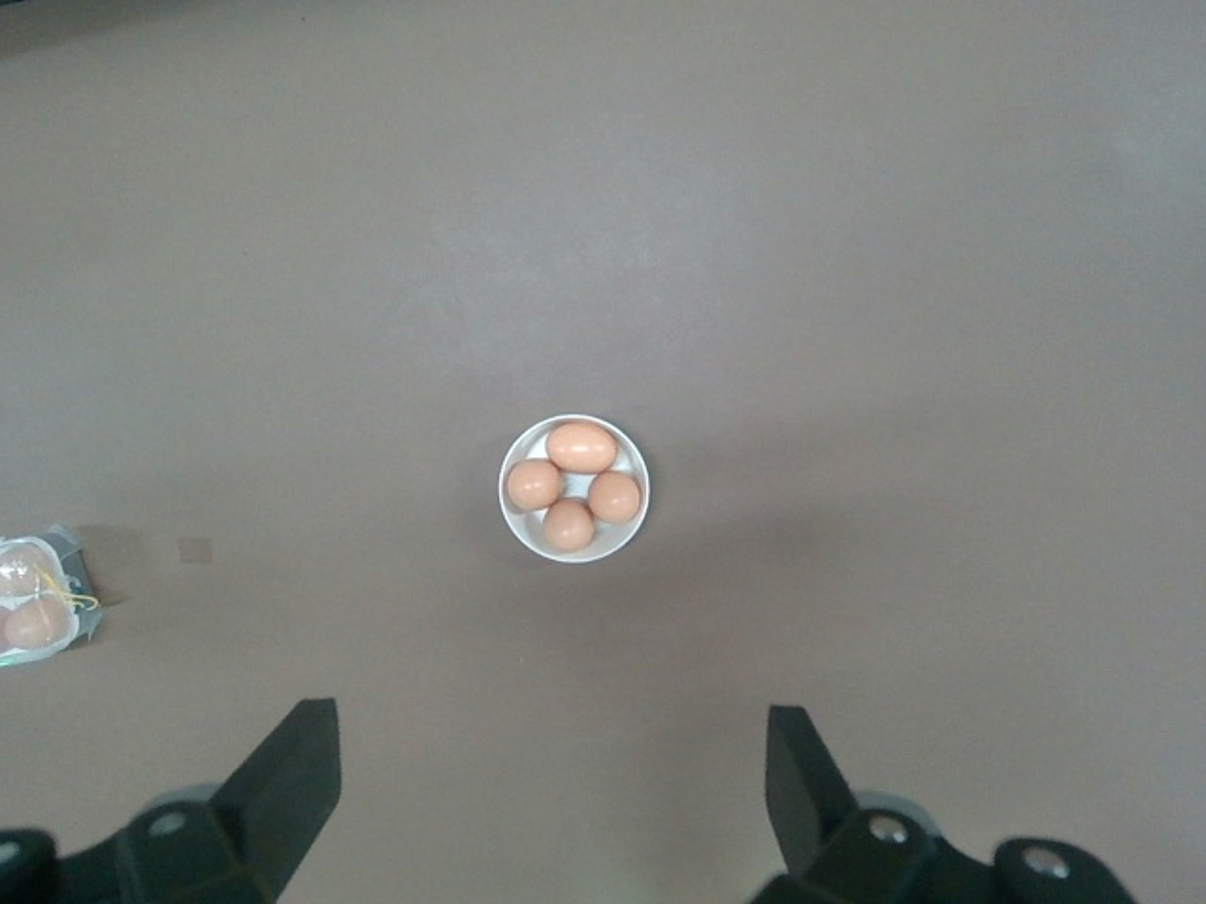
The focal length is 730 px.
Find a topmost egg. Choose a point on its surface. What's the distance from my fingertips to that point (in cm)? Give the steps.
Where the fingertips would meet: at (559, 720), depth: about 16.4 cm
Topmost egg: at (579, 447), depth: about 57.0 cm
Ahead = object depth - fingertip depth = 57.0 - 16.4 = 40.6 cm
Right of the fingertips: about -1.1 cm
Down from the fingertips: about -6.6 cm
Straight-line distance = sqrt(ahead^2 + right^2 + down^2) = sqrt(40.6^2 + (-1.1)^2 + (-6.6)^2) = 41.1 cm
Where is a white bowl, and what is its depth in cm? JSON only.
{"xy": [524, 526], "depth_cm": 58.6}
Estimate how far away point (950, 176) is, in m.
0.58
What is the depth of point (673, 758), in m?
0.66
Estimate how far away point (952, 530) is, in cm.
62.3
